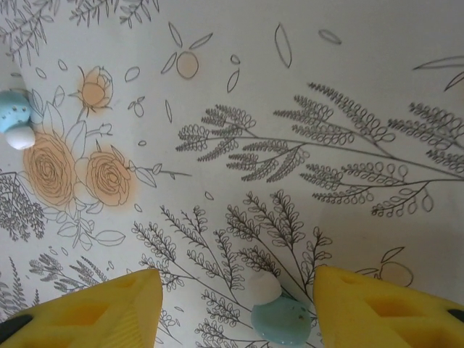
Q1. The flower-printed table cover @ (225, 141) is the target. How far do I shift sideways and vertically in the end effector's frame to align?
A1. 0.4 cm left, 3.9 cm up

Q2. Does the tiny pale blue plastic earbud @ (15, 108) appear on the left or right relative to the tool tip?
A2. left

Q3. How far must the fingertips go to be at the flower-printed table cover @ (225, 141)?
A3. about 4.9 cm

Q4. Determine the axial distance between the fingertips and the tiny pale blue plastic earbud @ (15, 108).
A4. about 6.3 cm

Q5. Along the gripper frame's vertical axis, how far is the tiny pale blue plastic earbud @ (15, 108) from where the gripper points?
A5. 4.4 cm up

